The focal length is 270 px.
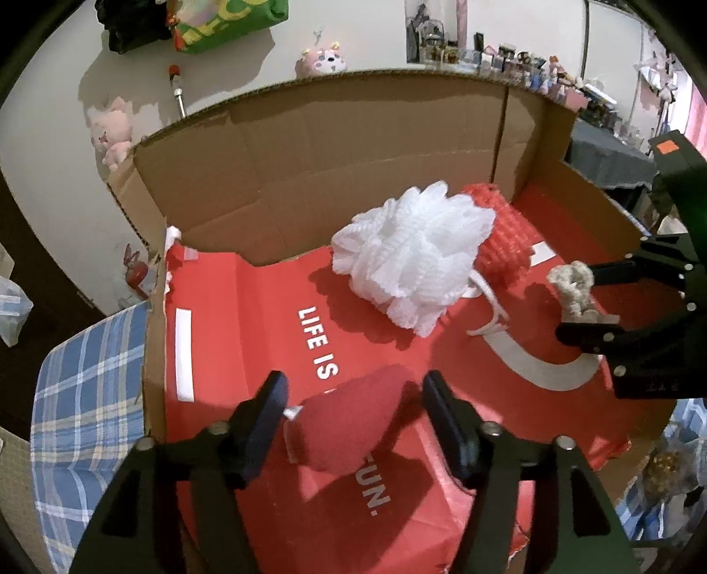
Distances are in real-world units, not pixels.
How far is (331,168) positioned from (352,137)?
0.087 feet

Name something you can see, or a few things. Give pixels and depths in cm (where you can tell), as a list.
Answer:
- dark red soft pouch [348,428]: 13.8 cm
- blue plaid cloth [84,397]
- green bag [220,22]
- cardboard box [332,168]: 17.2 cm

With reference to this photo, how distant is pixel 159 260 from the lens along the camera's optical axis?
0.14 m

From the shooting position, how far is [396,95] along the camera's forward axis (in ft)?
0.46

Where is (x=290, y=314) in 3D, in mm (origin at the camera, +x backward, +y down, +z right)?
(-192, 6, -46)

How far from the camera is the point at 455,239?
0.13m

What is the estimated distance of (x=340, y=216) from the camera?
0.21 m

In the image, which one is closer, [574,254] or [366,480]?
[366,480]

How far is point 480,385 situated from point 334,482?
104 millimetres

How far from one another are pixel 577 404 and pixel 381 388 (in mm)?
143

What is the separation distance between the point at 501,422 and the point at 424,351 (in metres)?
0.07

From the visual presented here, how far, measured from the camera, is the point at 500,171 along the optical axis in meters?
0.21

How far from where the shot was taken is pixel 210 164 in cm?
13.6

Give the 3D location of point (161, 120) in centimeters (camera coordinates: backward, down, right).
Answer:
(-58.1, -63.6, -65.8)

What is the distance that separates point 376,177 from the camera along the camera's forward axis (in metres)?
0.19

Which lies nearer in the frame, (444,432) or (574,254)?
(444,432)

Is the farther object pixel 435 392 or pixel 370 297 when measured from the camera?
pixel 370 297

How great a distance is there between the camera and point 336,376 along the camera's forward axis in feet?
0.54
